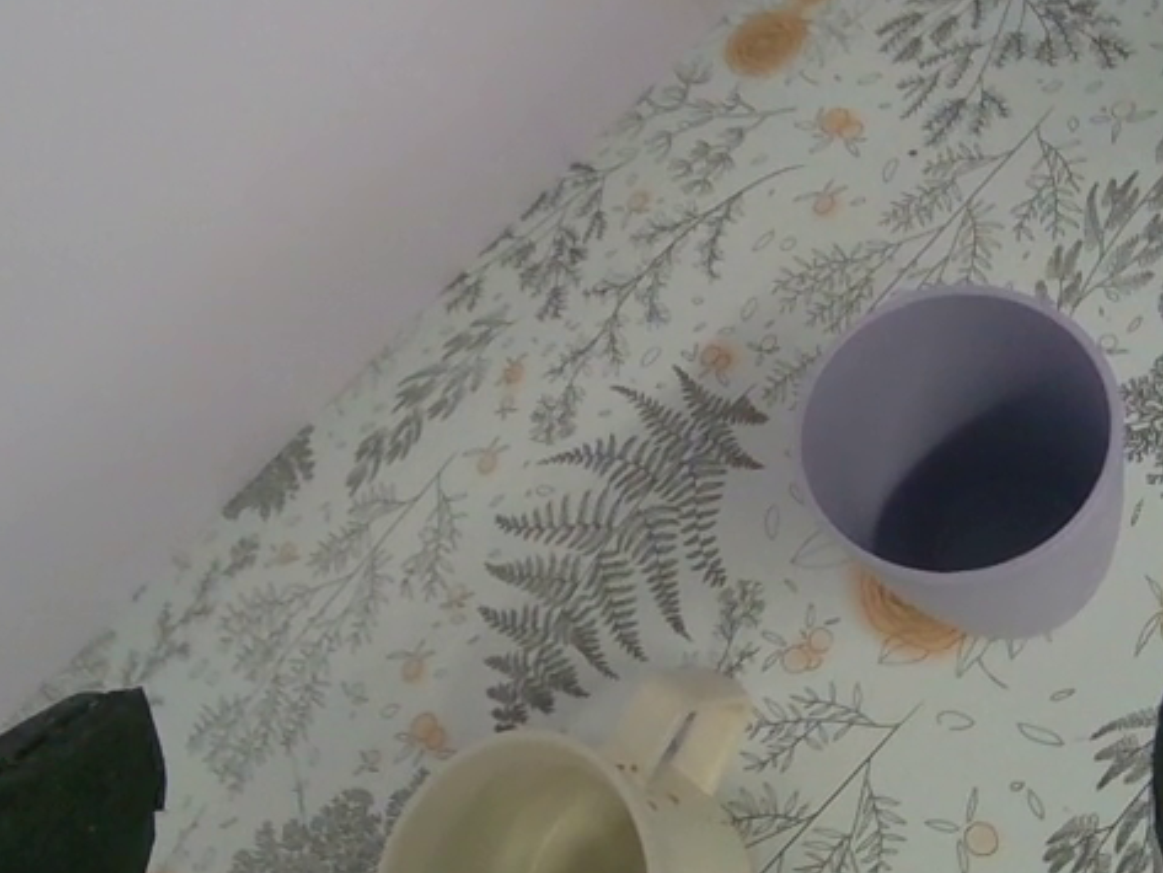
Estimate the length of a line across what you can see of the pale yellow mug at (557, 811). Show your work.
Real size ≈ 9.3 cm
Edges: (404, 811), (724, 811)
Apparent size = 724 - 404 = 320 px
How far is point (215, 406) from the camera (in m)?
0.48
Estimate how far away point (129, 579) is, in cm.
50.5
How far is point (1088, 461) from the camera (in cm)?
29.6
